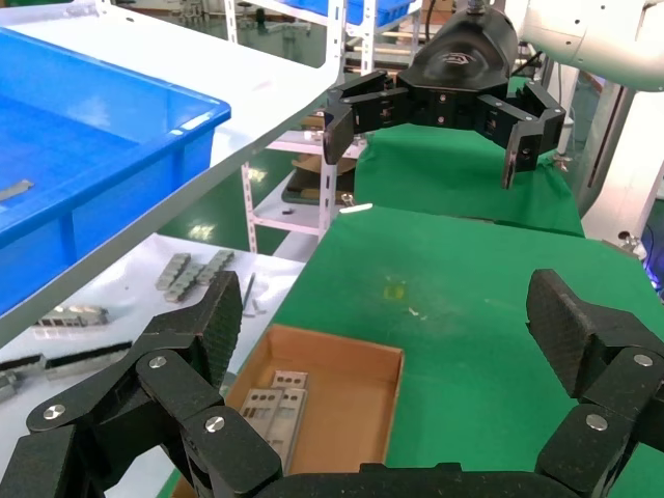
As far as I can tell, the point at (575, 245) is 0.87 metres from the camera.
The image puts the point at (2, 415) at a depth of 0.67 metres.
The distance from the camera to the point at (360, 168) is 1.43 metres.
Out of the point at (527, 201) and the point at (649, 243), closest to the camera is the point at (527, 201).
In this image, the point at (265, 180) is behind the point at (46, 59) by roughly 2.29 metres.
